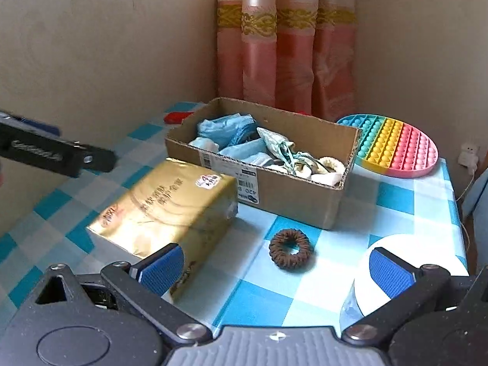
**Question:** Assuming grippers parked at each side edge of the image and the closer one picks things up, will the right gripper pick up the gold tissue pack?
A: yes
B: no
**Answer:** B

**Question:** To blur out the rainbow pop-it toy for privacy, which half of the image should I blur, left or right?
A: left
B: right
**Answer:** B

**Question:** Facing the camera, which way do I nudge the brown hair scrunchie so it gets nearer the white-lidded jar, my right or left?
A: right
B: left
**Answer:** B

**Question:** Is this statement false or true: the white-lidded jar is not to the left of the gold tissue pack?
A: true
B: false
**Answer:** A

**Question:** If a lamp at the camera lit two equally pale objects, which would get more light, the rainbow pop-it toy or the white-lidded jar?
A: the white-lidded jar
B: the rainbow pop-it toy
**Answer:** A

